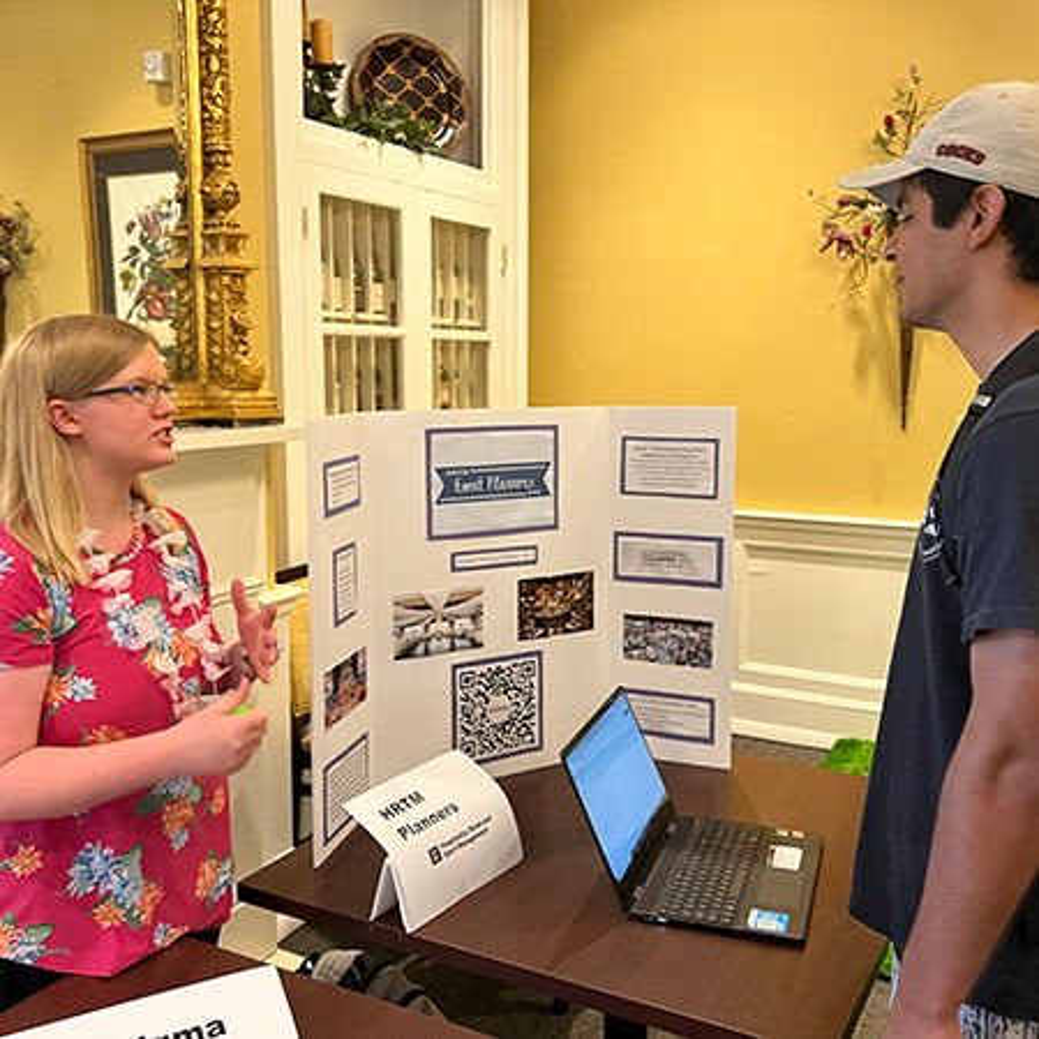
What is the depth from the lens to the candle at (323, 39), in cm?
334.6
